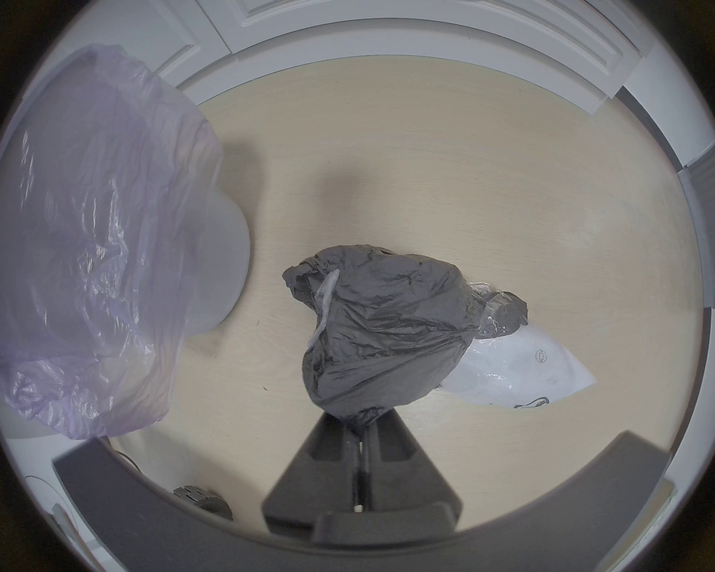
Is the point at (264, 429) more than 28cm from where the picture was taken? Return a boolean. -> false
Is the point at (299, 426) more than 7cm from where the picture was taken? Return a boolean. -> true
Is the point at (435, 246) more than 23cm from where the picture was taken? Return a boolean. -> false
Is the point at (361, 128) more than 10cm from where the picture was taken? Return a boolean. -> true
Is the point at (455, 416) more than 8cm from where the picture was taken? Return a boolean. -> true
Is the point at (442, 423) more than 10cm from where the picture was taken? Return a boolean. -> true
